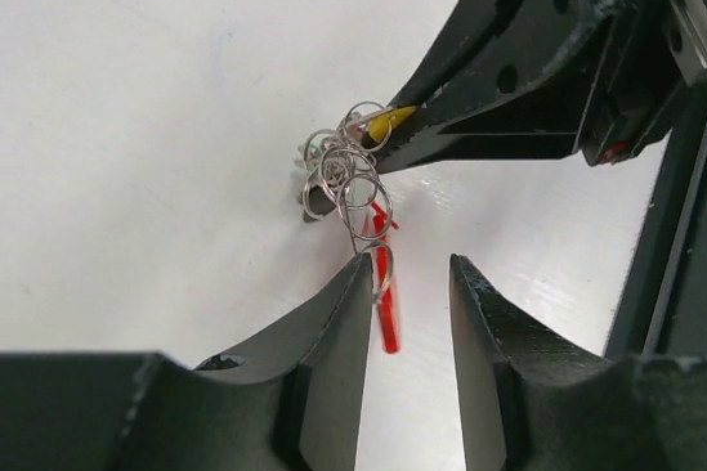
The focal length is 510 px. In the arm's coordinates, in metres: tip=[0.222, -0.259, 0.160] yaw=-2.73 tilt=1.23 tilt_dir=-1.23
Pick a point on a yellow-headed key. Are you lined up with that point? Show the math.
Yellow-headed key: at (392, 121)
Going straight down, the gripper lands at: (360, 322)
Error right in the picture ≈ -0.003 m
Error up in the picture ≈ 0.057 m
Picture right, in the arm's axes = (cos(yaw), sin(yaw)) = (cos(-2.73), sin(-2.73)) = (-0.916, -0.400)
Picture up, in the arm's axes = (-sin(yaw), cos(yaw)) = (0.400, -0.916)
Move = error right * picture right + error up * picture up = -0.003 * (-0.916, -0.400) + 0.057 * (0.400, -0.916) = (0.026, -0.051) m
Target = tip + move = (0.222, -0.259) + (0.026, -0.051) = (0.248, -0.310) m
Distance to move = sqrt(0.026^2 + (-0.051)^2) = 0.057 m
Lined up (within 0.02 m)? 0.057 >= 0.02, so no
